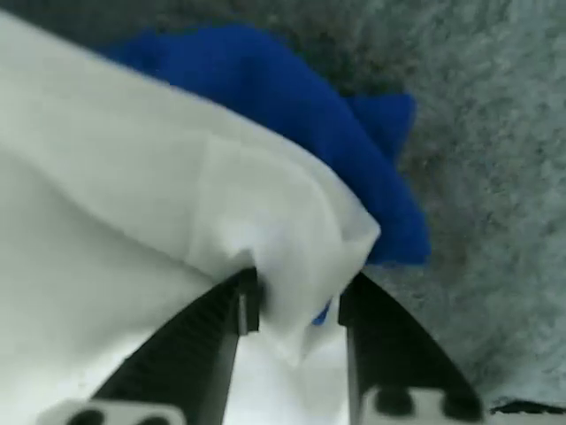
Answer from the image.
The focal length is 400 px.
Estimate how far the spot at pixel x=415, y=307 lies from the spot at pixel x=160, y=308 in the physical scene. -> 107 millimetres
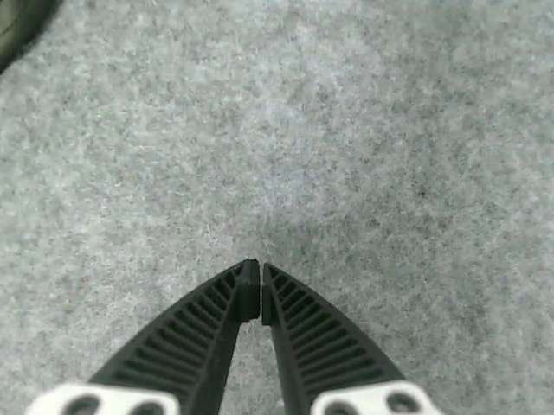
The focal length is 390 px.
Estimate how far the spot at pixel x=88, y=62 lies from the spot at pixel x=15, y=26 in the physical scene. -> 31 millimetres
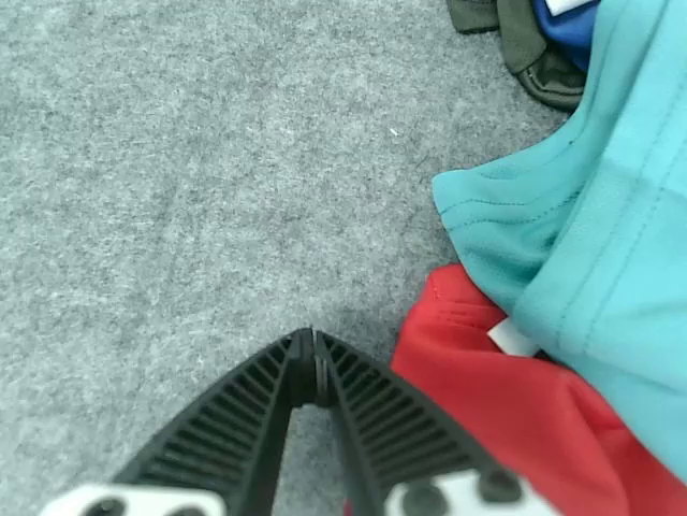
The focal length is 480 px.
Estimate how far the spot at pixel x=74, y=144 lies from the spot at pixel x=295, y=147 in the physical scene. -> 77 millimetres
